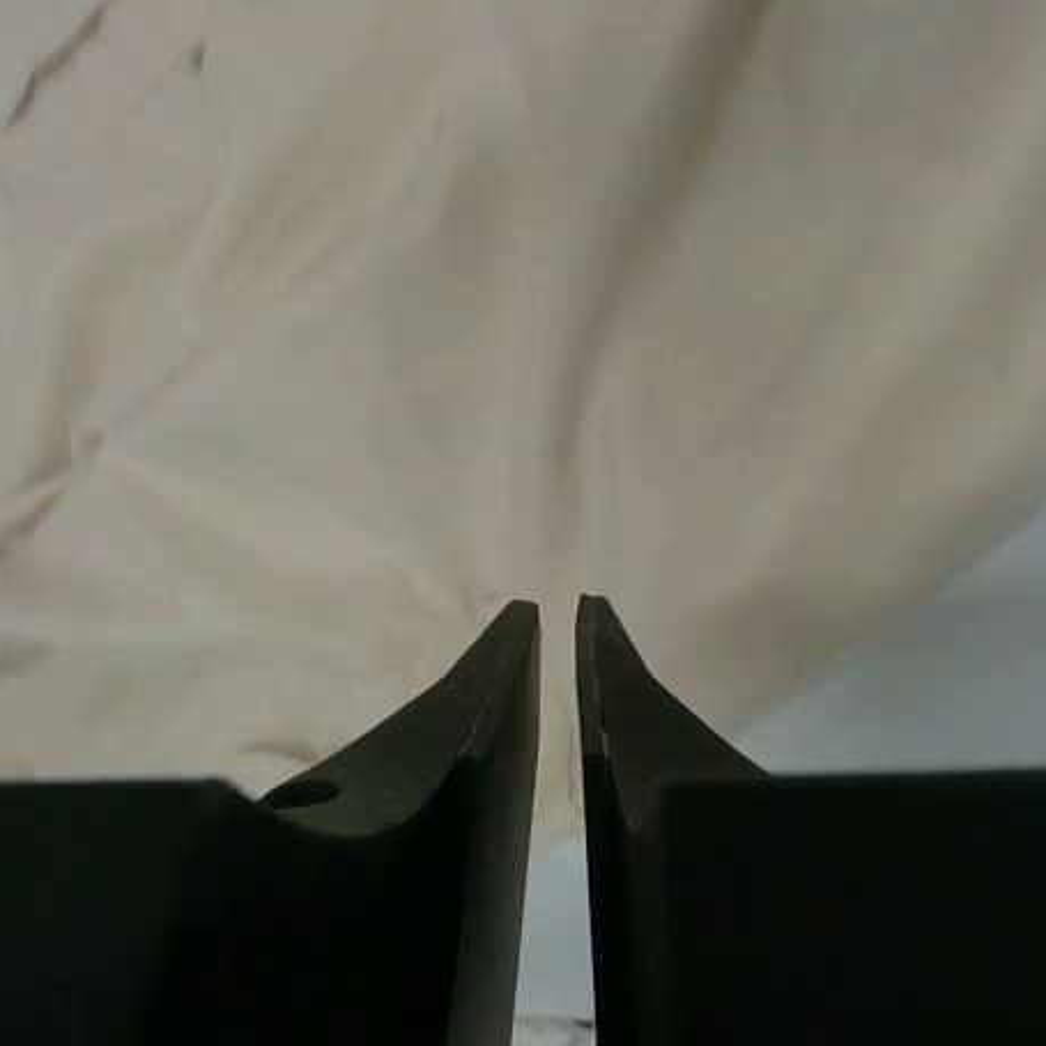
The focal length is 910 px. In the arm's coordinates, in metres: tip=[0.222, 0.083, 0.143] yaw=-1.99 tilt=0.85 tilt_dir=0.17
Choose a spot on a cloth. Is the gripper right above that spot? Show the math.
Cloth: pixel (327, 300)
Spot straight below the gripper: (811, 495)
Offset right in the image ≈ -0.145 m
Offset up in the image ≈ 0.056 m
Image right, in the arm's axes = (cos(yaw), sin(yaw)) = (cos(-1.99), sin(-1.99)) = (-0.407, -0.913)
Image up, in the arm's axes = (-sin(yaw), cos(yaw)) = (0.913, -0.407)
Move = offset right * image right + offset up * image up = -0.145 * (-0.407, -0.913) + 0.056 * (0.913, -0.407) = (0.110, 0.110) m
Target = tip + move = (0.222, 0.083) + (0.110, 0.110) = (0.332, 0.193) m
Distance to move = sqrt(0.110^2 + 0.110^2) = 0.156 m
Lined up (within 0.02 m)? 0.156 >= 0.02, so no
